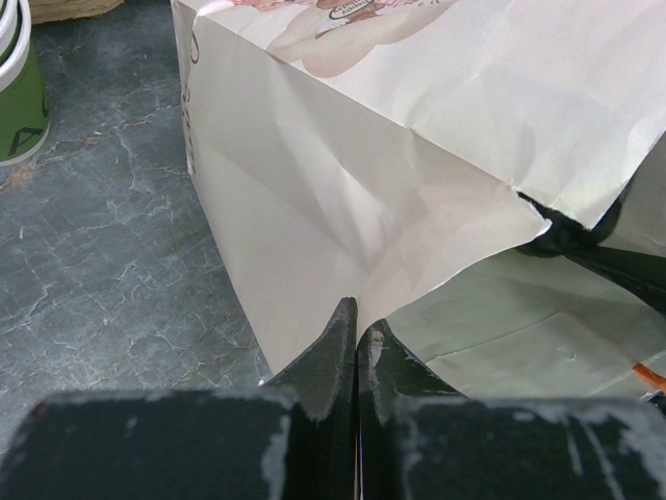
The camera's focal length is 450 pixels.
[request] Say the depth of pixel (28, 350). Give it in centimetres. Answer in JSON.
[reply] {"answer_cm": 27.5}
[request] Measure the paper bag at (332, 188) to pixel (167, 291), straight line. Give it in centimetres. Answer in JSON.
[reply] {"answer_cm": 19.8}
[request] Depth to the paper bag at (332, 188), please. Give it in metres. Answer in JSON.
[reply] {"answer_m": 0.148}
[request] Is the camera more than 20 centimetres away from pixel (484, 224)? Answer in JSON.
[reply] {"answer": false}
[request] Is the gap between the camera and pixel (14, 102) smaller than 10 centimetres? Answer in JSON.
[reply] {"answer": false}
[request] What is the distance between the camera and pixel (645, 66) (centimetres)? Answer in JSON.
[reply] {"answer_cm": 9.6}
